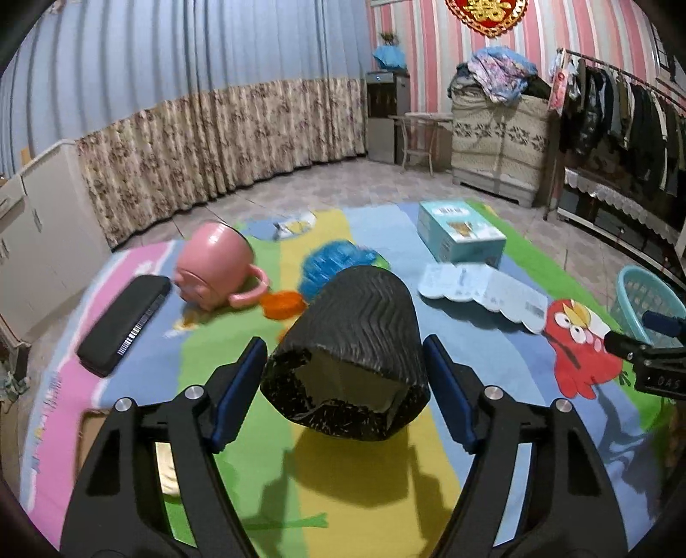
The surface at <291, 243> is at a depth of 1.1 ft.
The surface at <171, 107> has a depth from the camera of 4.6 ft.
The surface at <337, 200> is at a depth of 5.8 ft.
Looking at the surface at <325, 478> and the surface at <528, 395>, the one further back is the surface at <528, 395>.
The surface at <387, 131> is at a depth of 8.0 ft.
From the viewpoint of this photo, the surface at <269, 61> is 5.7 ft away.
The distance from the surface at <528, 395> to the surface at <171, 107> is 7.6 ft.
